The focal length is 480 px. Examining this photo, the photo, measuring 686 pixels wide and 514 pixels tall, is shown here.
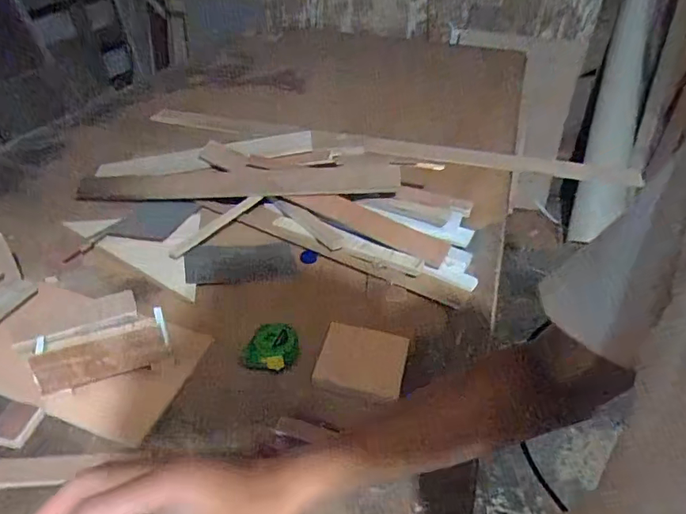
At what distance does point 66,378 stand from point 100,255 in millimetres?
319

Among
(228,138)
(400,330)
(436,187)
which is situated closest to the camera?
(400,330)

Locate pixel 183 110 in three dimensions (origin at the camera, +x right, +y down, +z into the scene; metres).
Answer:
(-0.450, -0.415, 1.314)

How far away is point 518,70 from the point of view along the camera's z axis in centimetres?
217.6

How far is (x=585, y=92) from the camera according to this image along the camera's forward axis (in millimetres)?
2530

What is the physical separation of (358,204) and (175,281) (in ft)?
1.21

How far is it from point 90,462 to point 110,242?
440mm

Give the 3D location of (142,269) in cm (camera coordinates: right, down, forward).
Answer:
(-34.9, 2.1, 80.6)

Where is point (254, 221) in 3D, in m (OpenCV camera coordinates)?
(-0.175, -0.071, 0.926)

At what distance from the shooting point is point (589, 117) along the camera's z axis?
99.69 inches

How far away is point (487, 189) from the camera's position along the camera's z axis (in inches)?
48.13

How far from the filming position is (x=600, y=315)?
32.5 centimetres

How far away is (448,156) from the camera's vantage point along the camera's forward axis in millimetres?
1187

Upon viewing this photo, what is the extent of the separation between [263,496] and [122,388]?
0.41 m

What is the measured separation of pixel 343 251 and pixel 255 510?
0.60m

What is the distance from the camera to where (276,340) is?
65.8cm

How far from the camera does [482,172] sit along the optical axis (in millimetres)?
1183

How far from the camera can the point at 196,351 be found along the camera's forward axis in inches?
26.27

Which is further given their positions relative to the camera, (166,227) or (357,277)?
(166,227)

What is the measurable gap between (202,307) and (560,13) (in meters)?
2.34

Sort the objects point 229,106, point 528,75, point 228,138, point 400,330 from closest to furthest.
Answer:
point 400,330 < point 229,106 < point 228,138 < point 528,75

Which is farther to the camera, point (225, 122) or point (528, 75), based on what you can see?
point (528, 75)
